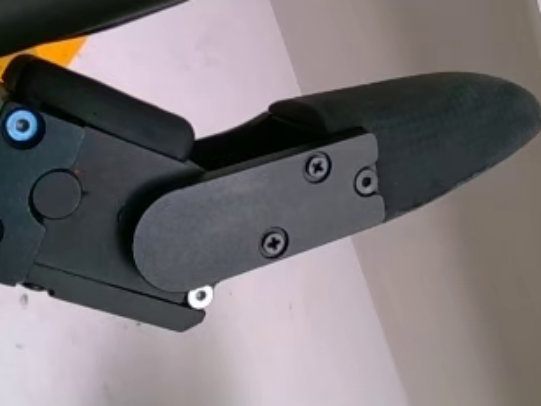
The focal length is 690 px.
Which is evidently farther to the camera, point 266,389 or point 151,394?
point 266,389

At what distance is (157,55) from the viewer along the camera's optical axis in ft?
1.260

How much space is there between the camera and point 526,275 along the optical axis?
2.019ft

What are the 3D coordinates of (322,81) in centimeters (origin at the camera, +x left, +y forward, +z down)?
(-4.4, 58.9, -10.4)

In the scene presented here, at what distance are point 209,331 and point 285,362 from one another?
96 millimetres

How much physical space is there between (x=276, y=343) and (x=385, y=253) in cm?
22.3

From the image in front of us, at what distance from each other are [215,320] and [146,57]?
5.82 inches

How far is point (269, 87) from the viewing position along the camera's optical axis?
0.538 meters

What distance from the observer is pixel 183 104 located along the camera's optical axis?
40.2 cm

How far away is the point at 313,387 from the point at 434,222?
204mm

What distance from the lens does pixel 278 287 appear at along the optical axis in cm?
45.9

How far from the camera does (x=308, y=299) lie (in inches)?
19.76

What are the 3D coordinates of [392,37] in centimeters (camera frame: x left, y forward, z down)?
(-9.9, 56.0, -13.5)

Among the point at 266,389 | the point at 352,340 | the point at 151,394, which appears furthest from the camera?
the point at 352,340

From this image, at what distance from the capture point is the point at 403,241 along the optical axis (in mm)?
628

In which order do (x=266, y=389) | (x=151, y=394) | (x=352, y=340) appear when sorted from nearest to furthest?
(x=151, y=394)
(x=266, y=389)
(x=352, y=340)

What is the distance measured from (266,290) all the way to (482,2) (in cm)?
28.2

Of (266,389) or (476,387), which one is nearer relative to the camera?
(266,389)

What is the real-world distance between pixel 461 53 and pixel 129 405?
391mm

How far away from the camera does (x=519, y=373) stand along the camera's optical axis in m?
0.656

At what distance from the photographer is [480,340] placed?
0.651 m

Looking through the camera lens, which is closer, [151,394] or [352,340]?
[151,394]

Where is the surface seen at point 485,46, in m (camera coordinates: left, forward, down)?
(-0.169, 0.545, -0.123)
